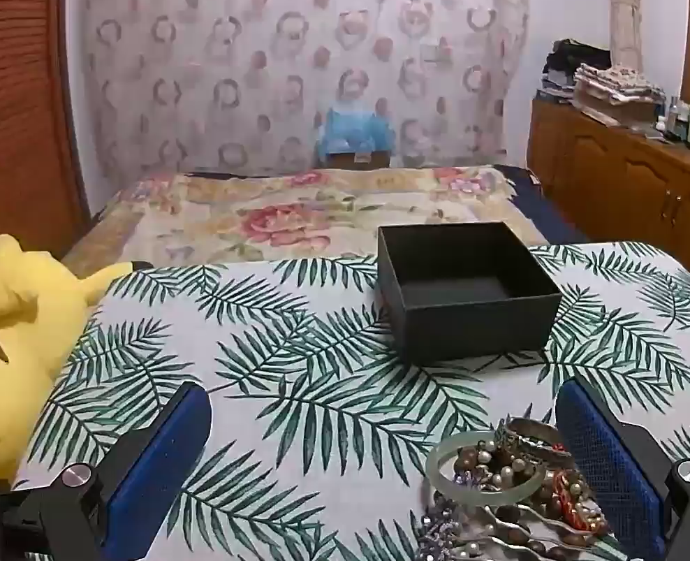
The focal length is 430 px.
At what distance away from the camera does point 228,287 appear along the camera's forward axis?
16.52 inches

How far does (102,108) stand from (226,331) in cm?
215.0

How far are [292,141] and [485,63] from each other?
108.3cm

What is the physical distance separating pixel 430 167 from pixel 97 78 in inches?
73.46

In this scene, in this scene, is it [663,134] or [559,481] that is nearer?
[559,481]

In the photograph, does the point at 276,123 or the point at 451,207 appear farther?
the point at 276,123

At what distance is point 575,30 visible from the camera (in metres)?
1.825

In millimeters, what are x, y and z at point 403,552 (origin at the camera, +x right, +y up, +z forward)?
(28, -150, 201)

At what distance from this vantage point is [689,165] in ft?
3.535

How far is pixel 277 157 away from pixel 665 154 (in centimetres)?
179.4

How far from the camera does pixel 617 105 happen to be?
4.654ft

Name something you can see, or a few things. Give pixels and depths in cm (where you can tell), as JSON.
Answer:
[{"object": "floral cover", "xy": [316, 207], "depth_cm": 130.1}, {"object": "pale green bangle", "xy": [487, 476]}, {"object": "open black box", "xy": [466, 290], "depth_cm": 40.9}]

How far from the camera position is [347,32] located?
1.853 meters

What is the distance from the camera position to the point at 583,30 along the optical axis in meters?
1.817

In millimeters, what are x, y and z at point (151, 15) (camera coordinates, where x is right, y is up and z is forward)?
(-991, 1280, 1675)

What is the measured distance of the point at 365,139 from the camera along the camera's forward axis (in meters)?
2.049

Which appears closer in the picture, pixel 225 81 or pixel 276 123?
pixel 225 81

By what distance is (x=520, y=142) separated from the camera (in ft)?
7.193
